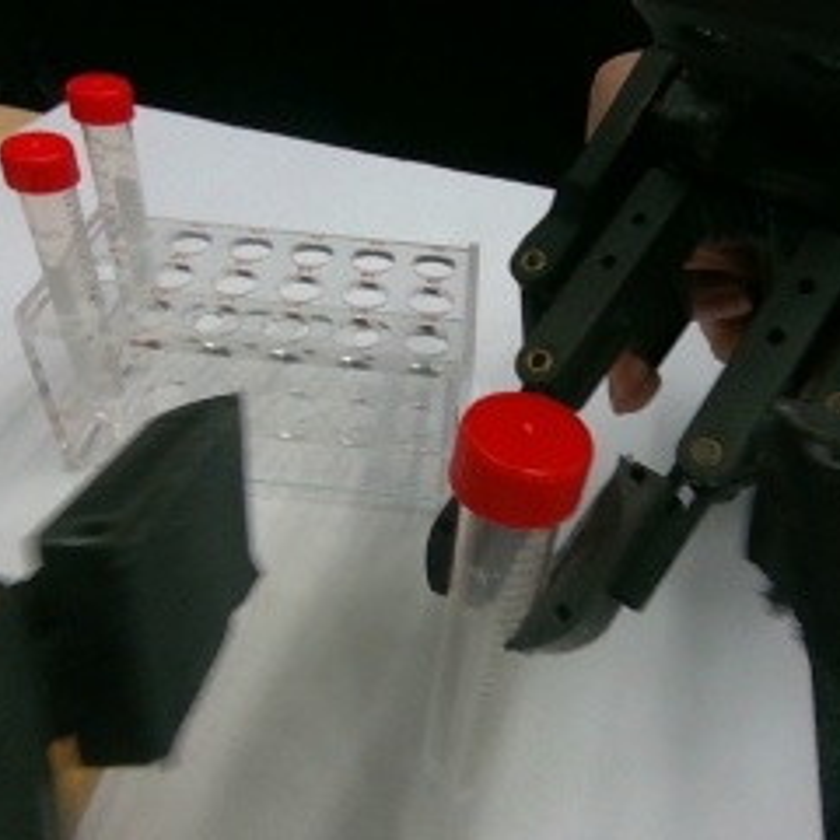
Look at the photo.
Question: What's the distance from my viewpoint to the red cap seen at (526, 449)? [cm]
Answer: Roughly 11.1 centimetres from the viewpoint.

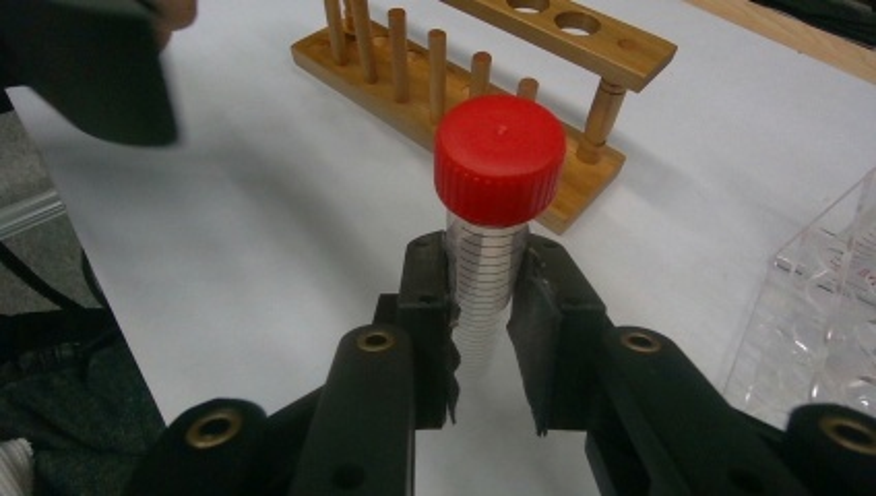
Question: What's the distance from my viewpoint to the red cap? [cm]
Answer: Roughly 5.6 centimetres from the viewpoint.

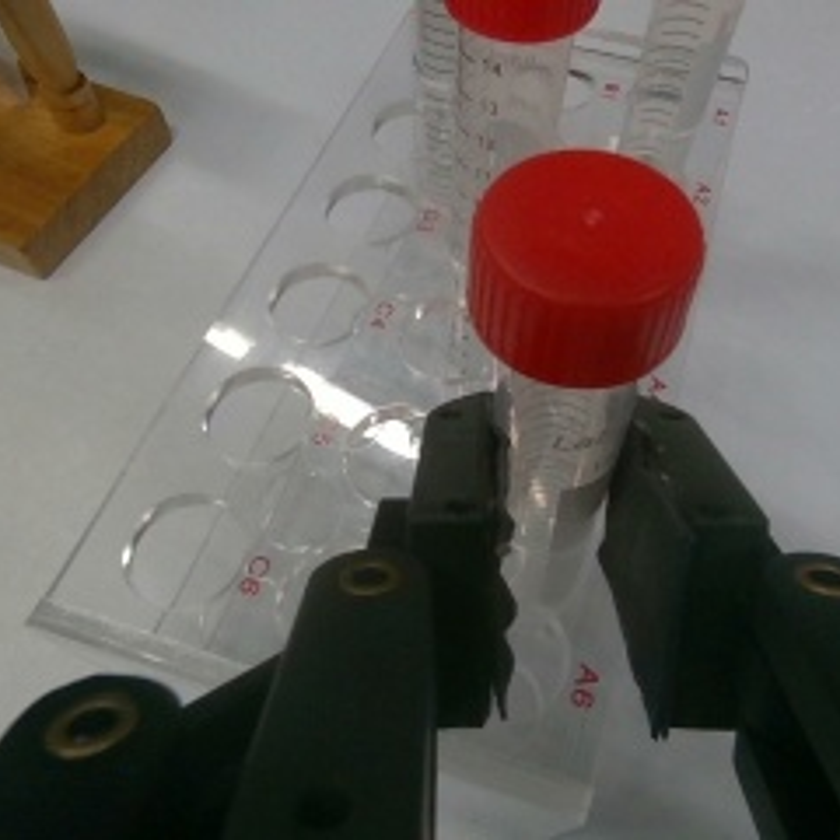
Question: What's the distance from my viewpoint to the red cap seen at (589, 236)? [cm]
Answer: Roughly 5.4 centimetres from the viewpoint.

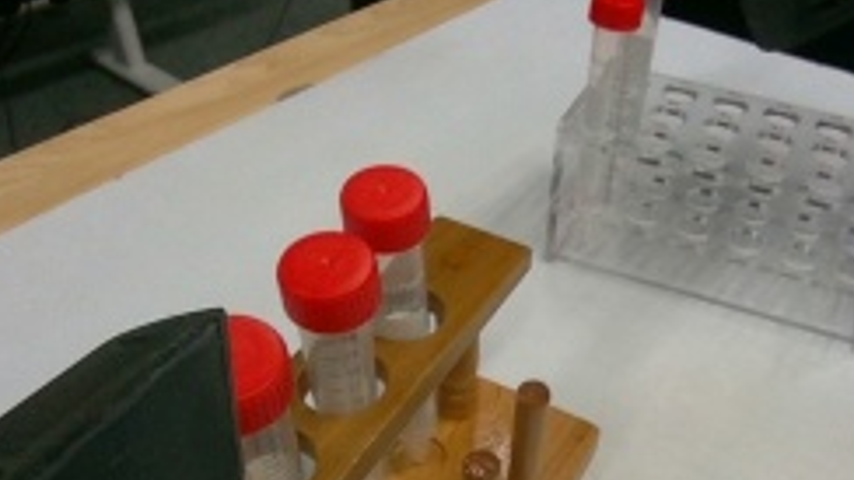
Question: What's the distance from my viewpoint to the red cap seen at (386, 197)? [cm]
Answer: Roughly 17.7 centimetres from the viewpoint.

